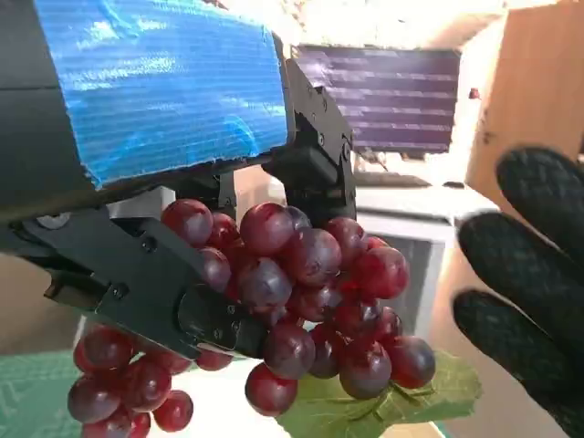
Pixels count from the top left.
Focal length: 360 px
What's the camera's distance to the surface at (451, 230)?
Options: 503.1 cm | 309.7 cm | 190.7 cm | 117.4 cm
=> 117.4 cm
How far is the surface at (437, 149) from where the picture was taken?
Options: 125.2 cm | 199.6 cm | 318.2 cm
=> 125.2 cm
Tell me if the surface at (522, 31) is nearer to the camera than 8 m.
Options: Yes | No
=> Yes
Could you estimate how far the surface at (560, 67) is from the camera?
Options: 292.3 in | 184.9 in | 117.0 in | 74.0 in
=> 117.0 in
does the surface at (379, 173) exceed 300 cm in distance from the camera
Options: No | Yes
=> No
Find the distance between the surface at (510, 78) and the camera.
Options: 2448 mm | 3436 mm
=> 3436 mm
